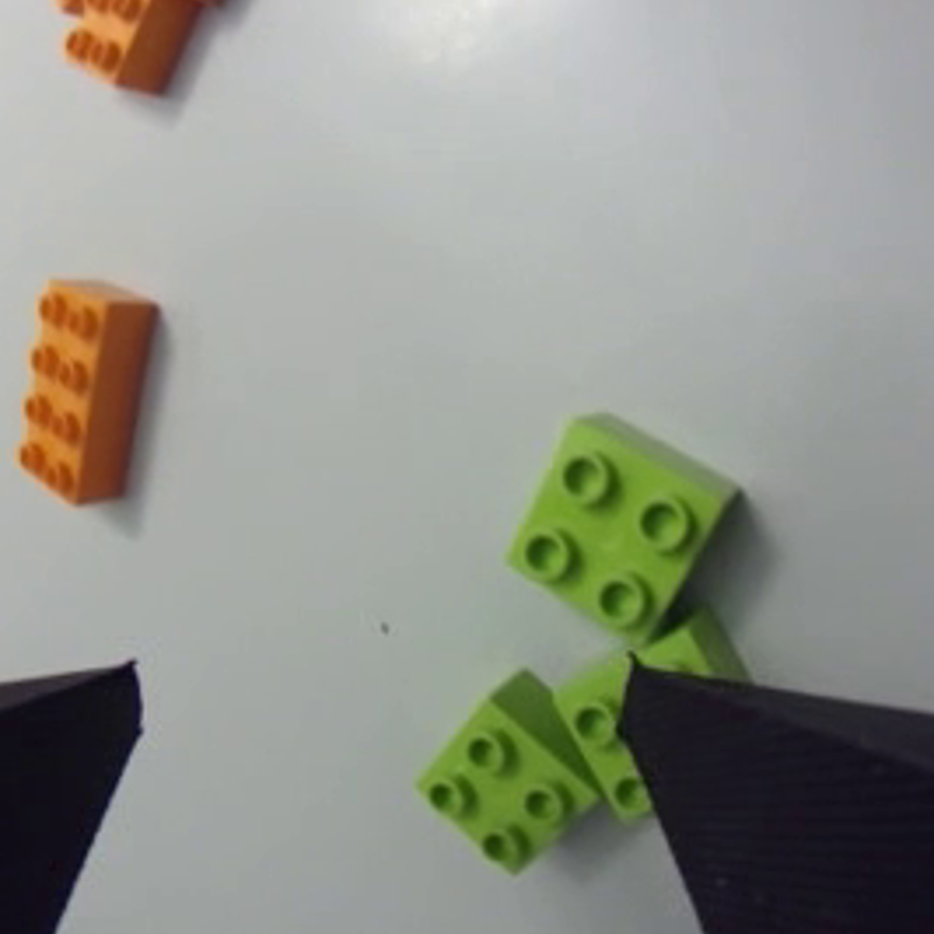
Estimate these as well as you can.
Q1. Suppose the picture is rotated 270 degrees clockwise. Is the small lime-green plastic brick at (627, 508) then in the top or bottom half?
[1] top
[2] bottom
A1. [1]

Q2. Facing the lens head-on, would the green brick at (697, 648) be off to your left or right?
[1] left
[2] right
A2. [1]

